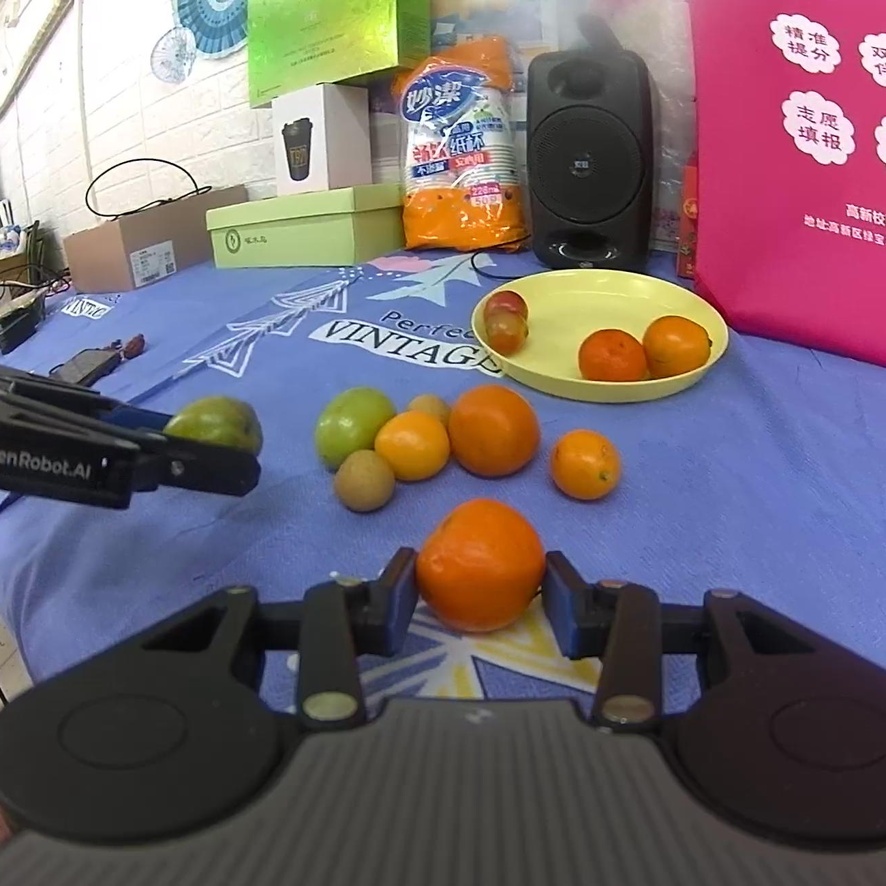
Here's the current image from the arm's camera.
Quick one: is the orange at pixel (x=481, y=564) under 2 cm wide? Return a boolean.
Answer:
False
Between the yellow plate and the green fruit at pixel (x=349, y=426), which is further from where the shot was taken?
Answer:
yellow plate
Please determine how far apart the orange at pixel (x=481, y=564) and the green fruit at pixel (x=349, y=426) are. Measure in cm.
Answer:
13.4
